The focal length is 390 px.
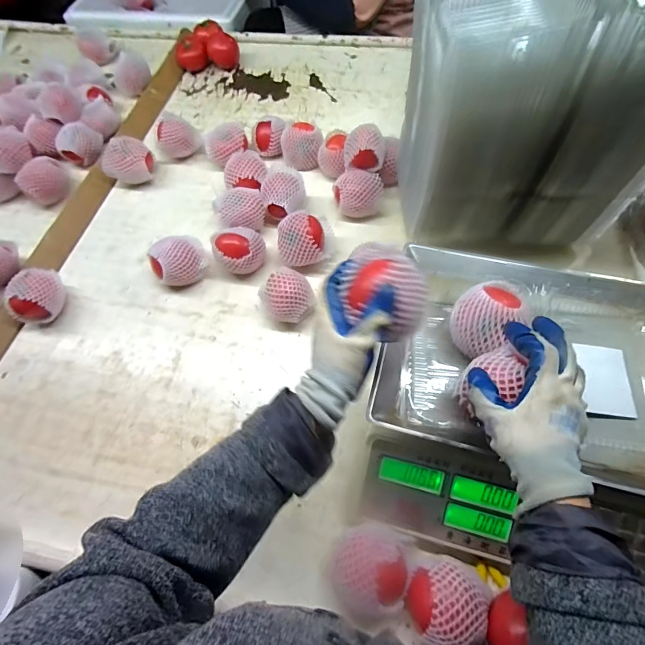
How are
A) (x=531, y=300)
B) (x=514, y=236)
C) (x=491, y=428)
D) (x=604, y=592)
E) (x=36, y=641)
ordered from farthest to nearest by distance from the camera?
1. (x=514, y=236)
2. (x=531, y=300)
3. (x=491, y=428)
4. (x=604, y=592)
5. (x=36, y=641)

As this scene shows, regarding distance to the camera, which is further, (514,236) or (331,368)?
(514,236)

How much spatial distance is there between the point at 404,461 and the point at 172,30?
4.030 feet

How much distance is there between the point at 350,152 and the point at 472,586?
0.65 metres

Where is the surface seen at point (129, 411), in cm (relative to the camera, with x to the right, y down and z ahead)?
(-29.7, 13.7, 60.6)

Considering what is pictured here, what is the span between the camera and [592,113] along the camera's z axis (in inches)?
17.16

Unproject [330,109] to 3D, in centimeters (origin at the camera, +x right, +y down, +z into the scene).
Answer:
(1.7, -48.4, 87.7)

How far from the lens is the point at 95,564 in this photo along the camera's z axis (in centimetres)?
27.6

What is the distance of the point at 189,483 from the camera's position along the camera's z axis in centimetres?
33.7

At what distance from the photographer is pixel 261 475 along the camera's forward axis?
1.126 ft

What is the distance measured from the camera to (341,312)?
38.0 cm

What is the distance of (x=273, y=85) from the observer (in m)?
0.93

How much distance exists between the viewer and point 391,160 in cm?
71.5

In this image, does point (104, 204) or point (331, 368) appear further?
point (104, 204)

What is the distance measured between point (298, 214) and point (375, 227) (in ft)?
0.51

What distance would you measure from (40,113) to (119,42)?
0.35 m

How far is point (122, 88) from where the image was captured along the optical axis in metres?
0.93

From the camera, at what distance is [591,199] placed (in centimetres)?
55.9

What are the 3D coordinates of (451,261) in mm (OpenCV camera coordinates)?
(177, -84, 535)

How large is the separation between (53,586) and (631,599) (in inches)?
15.38

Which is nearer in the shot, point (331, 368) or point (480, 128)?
point (331, 368)

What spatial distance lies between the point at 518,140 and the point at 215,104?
72.2 cm

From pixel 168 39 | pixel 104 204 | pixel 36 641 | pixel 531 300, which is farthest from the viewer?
pixel 168 39
